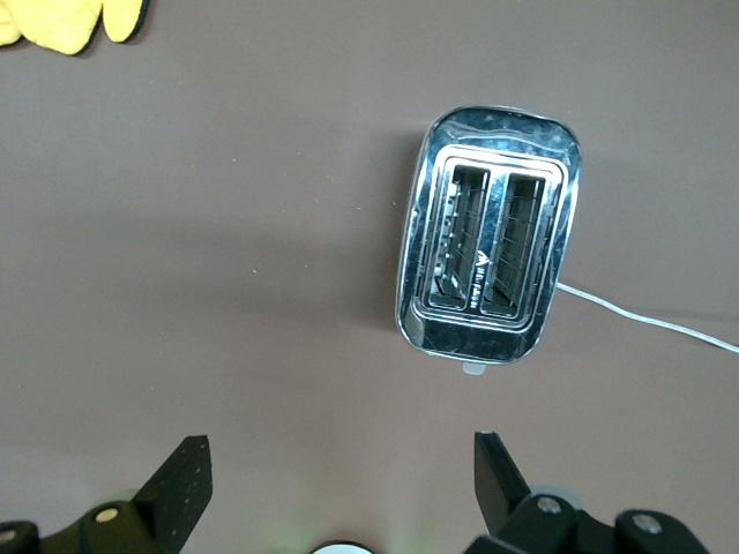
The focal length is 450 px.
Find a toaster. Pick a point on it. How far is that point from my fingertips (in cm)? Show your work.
Where the fingertips would meet: pixel (342, 441), depth ≈ 16.4 cm
Toaster: pixel (492, 266), depth ≈ 43.5 cm
Ahead = object depth − fingertip depth = 43.5 − 16.4 = 27.1 cm
Right of the fingertips ≈ 12.8 cm
Down from the fingertips ≈ -7.2 cm
Total distance = √(ahead² + right² + down²) = √(27.1² + 12.8² + (-7.2)²) = 30.8 cm
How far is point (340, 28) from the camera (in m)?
0.566
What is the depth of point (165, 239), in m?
0.632
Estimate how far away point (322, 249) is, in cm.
62.4
